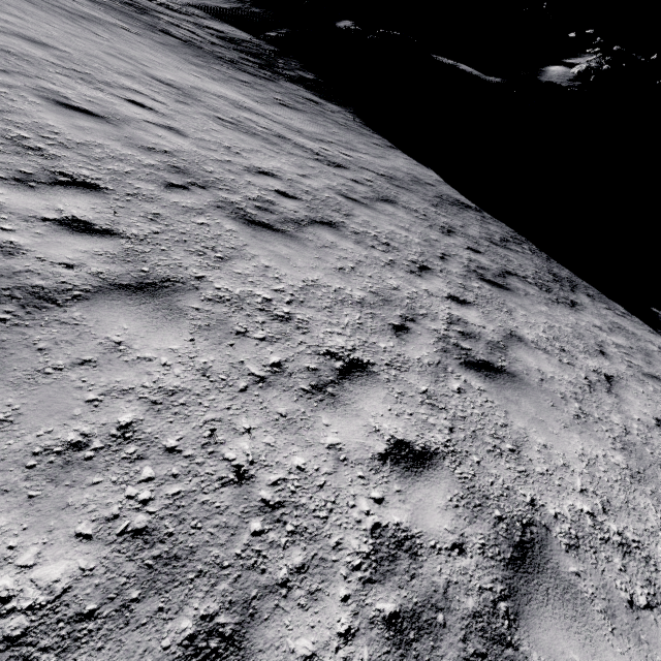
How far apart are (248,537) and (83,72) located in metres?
10.3

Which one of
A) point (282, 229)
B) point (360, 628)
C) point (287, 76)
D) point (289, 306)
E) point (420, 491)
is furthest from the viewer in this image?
point (287, 76)

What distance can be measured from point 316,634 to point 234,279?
333 cm

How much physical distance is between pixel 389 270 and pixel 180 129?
18.7ft

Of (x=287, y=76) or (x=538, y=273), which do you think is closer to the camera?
(x=538, y=273)

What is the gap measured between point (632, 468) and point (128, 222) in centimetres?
713

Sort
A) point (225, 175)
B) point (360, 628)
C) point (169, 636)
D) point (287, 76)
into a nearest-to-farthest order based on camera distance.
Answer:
1. point (169, 636)
2. point (360, 628)
3. point (225, 175)
4. point (287, 76)

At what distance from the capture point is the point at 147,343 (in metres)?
2.77

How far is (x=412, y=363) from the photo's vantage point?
13.6ft

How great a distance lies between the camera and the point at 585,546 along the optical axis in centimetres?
302

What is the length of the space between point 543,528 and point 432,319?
9.98ft

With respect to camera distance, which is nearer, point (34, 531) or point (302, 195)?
point (34, 531)

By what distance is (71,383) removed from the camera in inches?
89.4

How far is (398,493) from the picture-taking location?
2654mm

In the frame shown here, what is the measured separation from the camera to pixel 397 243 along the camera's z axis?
749 centimetres

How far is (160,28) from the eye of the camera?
15.4 metres

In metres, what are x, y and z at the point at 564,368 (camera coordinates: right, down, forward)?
(4.21, 0.68, 5.94)

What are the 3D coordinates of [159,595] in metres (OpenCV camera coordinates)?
(-0.86, 1.33, 1.66)

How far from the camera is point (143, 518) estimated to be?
1.87 m

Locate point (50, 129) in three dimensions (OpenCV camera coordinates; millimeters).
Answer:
(-4196, -3006, 4945)

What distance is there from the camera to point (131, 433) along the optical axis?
7.17ft

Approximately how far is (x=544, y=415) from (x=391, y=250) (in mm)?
4130
